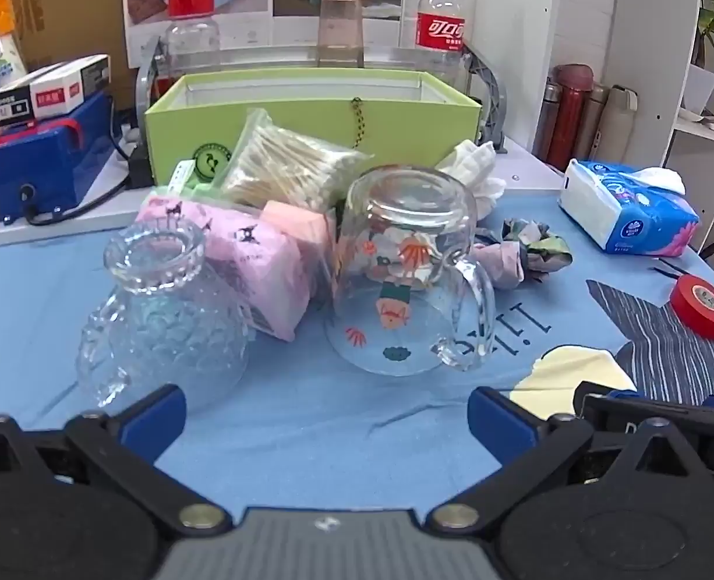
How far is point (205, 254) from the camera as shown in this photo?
0.712ft

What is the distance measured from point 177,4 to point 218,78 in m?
0.104

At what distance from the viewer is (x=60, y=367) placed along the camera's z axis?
0.226m

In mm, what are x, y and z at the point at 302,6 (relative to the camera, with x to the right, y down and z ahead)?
(-71, -400, 515)

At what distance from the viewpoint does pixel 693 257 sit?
1.281 feet

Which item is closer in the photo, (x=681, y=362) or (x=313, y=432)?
(x=313, y=432)

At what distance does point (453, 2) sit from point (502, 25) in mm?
120

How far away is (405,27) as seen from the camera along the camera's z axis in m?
0.577

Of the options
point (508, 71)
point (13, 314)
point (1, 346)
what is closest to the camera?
point (1, 346)

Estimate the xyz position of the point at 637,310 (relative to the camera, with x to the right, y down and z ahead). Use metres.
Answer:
(0.237, 0.018, 0.311)

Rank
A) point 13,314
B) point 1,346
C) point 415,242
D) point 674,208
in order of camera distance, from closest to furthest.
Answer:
point 415,242, point 1,346, point 13,314, point 674,208

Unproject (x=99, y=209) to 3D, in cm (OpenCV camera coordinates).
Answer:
(-23.7, -7.4, 34.5)

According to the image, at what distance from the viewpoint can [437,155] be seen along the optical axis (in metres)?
0.361

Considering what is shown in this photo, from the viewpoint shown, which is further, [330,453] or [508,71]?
[508,71]

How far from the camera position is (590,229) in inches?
15.06

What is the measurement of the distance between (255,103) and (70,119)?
19.9 centimetres

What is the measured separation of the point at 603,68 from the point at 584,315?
26.96 inches

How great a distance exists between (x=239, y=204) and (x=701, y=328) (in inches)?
15.14

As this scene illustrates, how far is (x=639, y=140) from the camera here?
0.649 meters

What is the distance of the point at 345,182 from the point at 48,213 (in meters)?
0.300

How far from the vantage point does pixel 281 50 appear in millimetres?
499

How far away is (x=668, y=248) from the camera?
37.0cm

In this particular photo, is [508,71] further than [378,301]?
Yes
